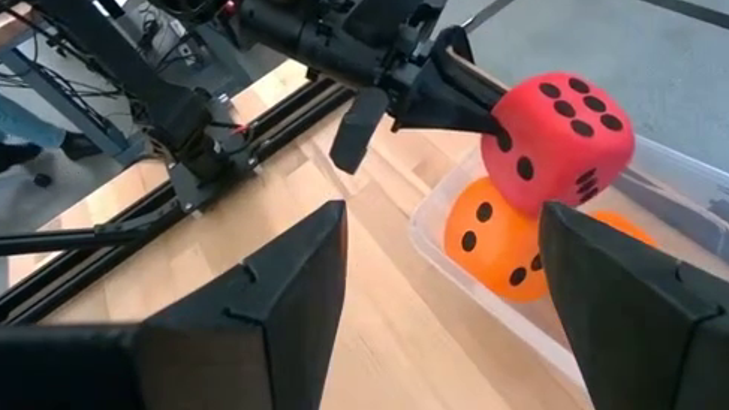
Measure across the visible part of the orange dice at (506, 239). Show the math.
Real span ≈ 6.2 cm
Opposite edges: (476, 277), (526, 215)
Span in the image = sqrt((526 - 476)^2 + (277 - 215)^2) = 80 px
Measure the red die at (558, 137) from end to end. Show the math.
Real span ≈ 10.4 cm
Opposite edges: (502, 193), (604, 92)
Span in the image = sqrt((604 - 502)^2 + (193 - 92)^2) = 144 px
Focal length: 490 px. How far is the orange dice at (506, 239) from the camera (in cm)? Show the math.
Distance = focal length * real span / span in the image = 490 * 6.2 / 80 = 38.0 cm
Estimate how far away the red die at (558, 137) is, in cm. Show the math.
Distance = focal length * real span / span in the image = 490 * 10.4 / 144 = 35.4 cm
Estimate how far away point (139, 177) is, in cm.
80.0
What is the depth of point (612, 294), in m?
0.076
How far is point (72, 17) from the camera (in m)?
0.493
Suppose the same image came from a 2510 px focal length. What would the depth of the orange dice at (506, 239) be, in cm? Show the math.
Distance = focal length * real span / span in the image = 2510 * 6.2 / 80 = 194.5 cm
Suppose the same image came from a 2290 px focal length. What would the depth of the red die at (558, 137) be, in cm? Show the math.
Distance = focal length * real span / span in the image = 2290 * 10.4 / 144 = 165.4 cm
